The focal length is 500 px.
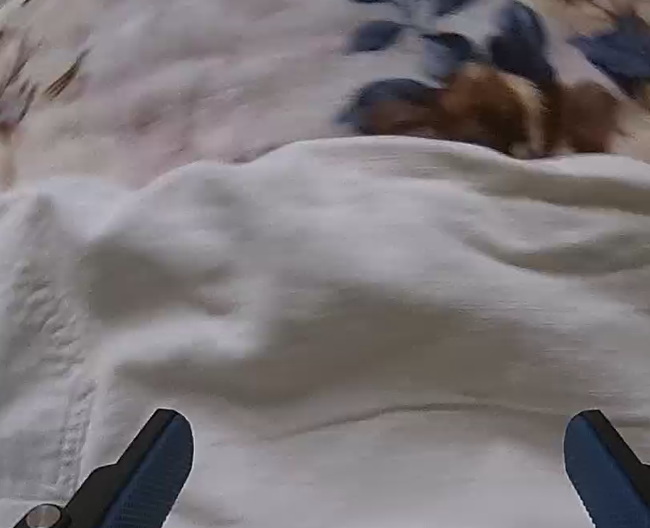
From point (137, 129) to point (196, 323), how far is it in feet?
0.311

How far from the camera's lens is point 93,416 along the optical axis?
201 mm

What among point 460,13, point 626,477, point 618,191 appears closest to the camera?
point 626,477

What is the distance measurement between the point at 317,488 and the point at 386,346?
2.54 inches

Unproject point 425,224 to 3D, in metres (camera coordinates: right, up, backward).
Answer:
(0.034, 0.014, -0.161)

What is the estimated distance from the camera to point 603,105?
0.608ft

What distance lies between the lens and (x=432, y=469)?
0.548 feet

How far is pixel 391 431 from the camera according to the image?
172 millimetres

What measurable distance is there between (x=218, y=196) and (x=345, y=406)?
0.297ft

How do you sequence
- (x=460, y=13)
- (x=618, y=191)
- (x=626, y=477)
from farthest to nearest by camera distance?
(x=460, y=13)
(x=618, y=191)
(x=626, y=477)

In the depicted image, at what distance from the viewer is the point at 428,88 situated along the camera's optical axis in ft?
0.652

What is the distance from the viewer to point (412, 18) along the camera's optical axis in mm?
203

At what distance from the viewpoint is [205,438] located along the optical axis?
186 mm

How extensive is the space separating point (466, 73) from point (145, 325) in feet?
0.579

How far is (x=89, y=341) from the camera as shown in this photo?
8.00 inches

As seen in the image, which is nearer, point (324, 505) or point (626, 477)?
point (626, 477)

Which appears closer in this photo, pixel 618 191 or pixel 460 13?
pixel 618 191

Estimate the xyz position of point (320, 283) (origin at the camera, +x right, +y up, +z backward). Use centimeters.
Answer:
(-0.1, -0.7, -16.6)

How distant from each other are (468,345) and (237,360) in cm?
8.6

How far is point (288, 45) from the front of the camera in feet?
0.680

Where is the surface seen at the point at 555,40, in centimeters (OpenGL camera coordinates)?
(10.5, 10.7, -19.2)

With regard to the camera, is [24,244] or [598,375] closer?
[598,375]

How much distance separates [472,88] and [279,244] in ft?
0.359
